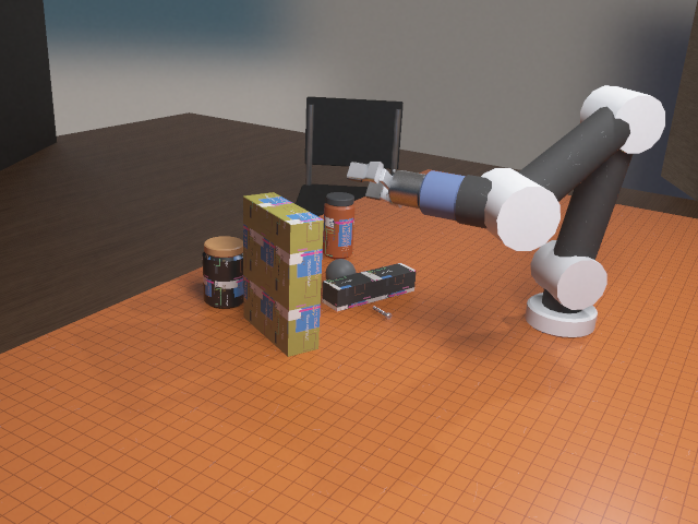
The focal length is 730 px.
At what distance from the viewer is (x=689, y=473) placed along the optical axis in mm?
876

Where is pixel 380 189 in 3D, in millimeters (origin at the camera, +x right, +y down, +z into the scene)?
(47, -109, 1097)

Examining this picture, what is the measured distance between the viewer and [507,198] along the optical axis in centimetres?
91.8

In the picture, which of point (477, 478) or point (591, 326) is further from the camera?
point (591, 326)

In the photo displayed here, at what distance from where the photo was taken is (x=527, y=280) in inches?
56.26

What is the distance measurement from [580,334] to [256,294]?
53.3 centimetres

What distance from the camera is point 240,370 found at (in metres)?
1.05

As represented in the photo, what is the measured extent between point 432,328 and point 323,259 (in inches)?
13.79

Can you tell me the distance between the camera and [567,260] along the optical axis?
117.0 centimetres

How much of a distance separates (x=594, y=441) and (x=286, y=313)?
45.7 cm

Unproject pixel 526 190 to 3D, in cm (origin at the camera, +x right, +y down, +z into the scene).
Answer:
(22.3, -9.0, 91.8)

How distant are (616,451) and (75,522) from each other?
2.093 ft

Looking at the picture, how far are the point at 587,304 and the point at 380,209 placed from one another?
2.412 ft

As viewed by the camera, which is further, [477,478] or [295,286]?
[295,286]

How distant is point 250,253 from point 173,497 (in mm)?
447

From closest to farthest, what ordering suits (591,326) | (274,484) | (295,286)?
1. (274,484)
2. (295,286)
3. (591,326)

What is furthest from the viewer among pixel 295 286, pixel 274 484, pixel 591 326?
pixel 591 326

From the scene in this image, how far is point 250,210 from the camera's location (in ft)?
3.68

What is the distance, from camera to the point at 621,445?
92.2cm

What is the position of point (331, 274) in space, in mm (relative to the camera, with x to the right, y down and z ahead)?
(-33, 23, 1312)

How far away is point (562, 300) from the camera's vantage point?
3.856 feet

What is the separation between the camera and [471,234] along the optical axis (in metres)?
1.68
